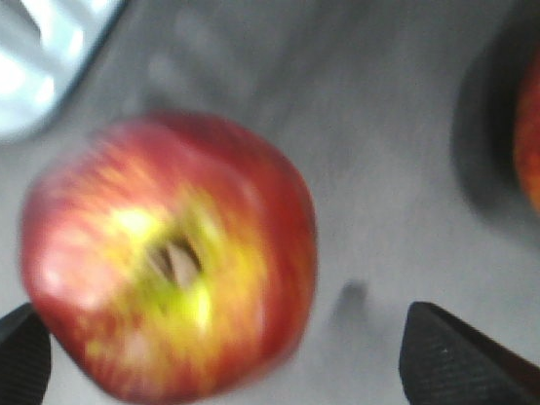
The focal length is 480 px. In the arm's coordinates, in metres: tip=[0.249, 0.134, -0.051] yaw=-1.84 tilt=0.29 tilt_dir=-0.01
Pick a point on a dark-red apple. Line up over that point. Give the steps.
Dark-red apple: pixel (170, 257)
Spot straight below the gripper: (225, 340)
Offset right in the picture ≈ -0.011 m
Offset up in the picture ≈ 0.024 m
Picture right, in the arm's axes = (cos(yaw), sin(yaw)) = (cos(-1.84), sin(-1.84)) = (-0.266, -0.964)
Picture up, in the arm's axes = (-sin(yaw), cos(yaw)) = (0.964, -0.266)
Move = offset right * picture right + offset up * picture up = -0.011 * (-0.266, -0.964) + 0.024 * (0.964, -0.266) = (0.026, 0.004) m
Goal = tip + move = (0.249, 0.134) + (0.026, 0.004) = (0.275, 0.138) m
Distance to move = sqrt(0.026^2 + 0.004^2) = 0.026 m
Lined up already (within 0.02 m)? 0.026 >= 0.02, so no
